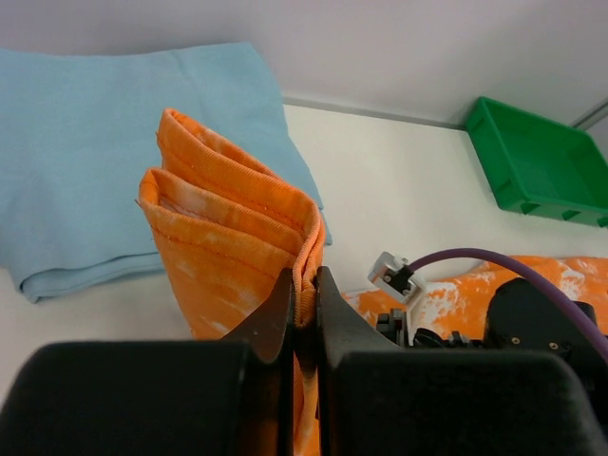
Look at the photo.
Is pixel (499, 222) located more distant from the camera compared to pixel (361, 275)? yep
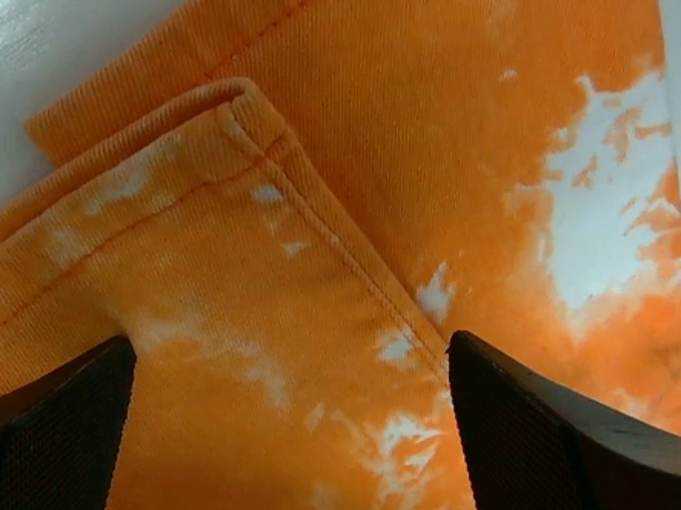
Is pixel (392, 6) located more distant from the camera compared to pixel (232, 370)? nope
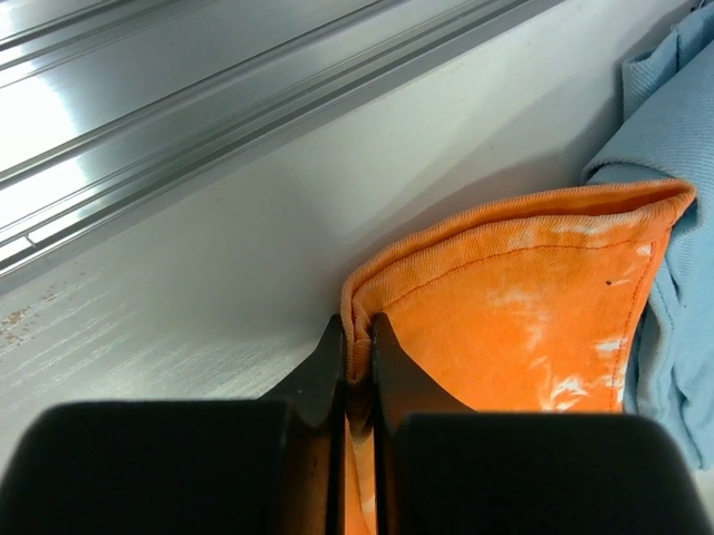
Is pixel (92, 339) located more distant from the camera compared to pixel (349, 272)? nope
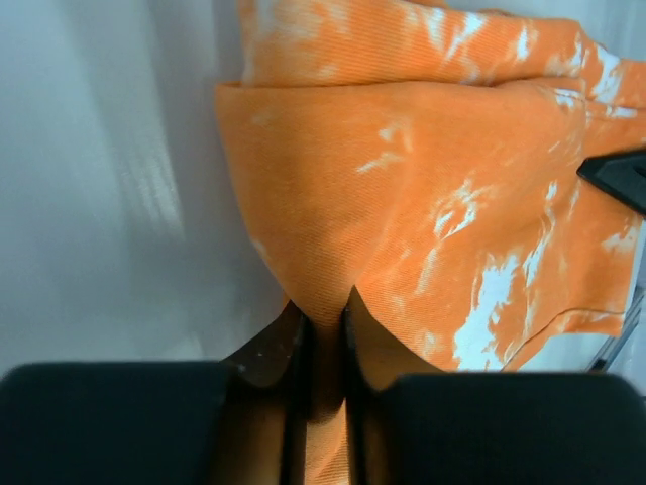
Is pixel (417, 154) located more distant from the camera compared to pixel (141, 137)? yep
